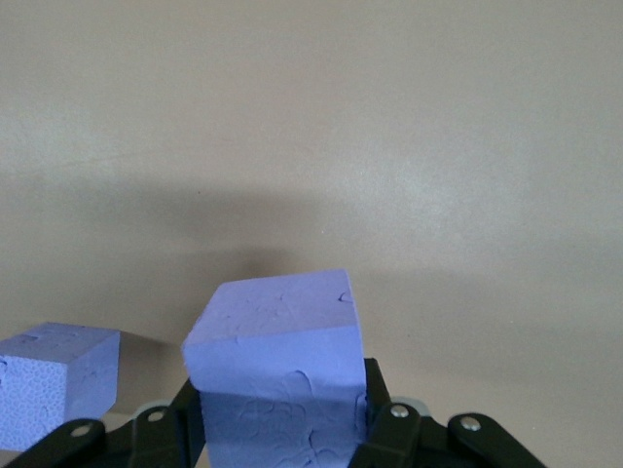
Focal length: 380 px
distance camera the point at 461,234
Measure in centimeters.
28.0 centimetres.

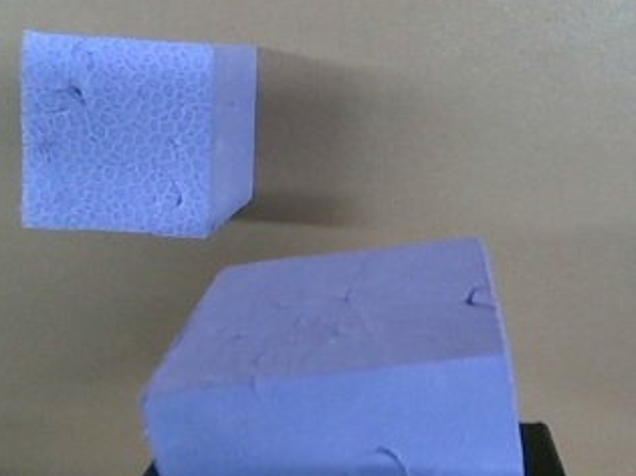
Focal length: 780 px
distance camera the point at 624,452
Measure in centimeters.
31.5 centimetres.

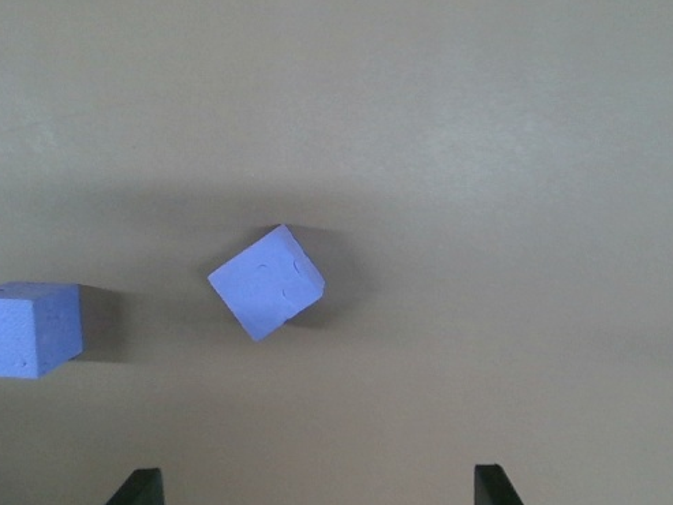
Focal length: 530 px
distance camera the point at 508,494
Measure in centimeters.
12.4 centimetres.

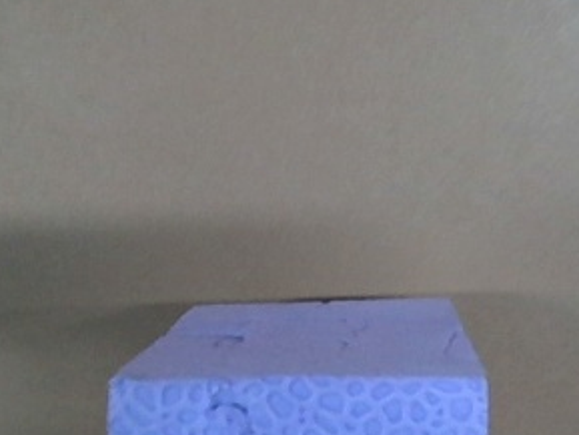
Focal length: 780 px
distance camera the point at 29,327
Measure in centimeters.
22.8 centimetres.

